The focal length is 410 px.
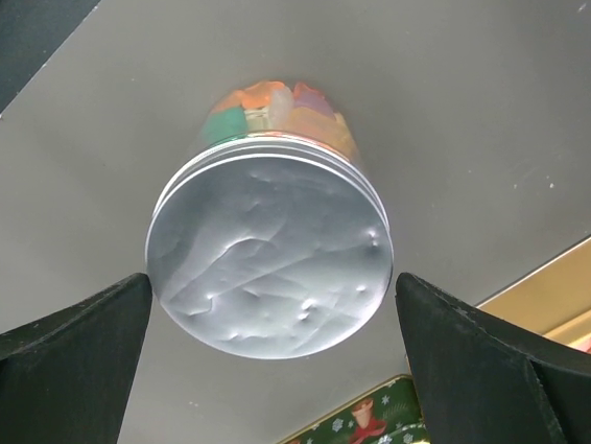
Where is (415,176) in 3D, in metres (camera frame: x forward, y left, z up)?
(0.236, -0.068, 0.026)

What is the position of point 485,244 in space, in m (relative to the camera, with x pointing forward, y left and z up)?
(0.261, -0.120, -0.015)

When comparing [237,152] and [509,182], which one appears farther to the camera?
[509,182]

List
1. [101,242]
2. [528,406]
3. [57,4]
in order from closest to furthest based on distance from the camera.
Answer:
[528,406] < [57,4] < [101,242]

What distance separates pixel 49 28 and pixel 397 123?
0.594 feet

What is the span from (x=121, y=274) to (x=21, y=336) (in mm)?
191

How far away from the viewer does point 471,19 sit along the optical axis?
19.5 centimetres

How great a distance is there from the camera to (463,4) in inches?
7.55

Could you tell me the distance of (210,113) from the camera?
0.695ft

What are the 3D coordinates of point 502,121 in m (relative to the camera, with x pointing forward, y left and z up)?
(0.221, -0.110, 0.053)

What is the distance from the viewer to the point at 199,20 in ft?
0.632

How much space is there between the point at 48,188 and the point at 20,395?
0.195 m

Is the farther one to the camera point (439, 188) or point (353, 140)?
point (439, 188)

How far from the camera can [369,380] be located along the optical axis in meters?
0.325

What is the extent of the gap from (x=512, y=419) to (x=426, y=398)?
47 millimetres

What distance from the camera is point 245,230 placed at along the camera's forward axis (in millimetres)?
129

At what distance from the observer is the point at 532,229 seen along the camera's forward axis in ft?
0.838

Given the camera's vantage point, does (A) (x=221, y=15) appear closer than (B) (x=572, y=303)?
Yes

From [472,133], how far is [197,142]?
0.481 feet

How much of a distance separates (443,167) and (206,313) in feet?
0.520

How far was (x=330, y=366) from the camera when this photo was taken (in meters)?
0.316

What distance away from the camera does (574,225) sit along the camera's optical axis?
254mm

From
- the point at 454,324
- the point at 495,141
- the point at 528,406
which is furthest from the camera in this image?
the point at 495,141
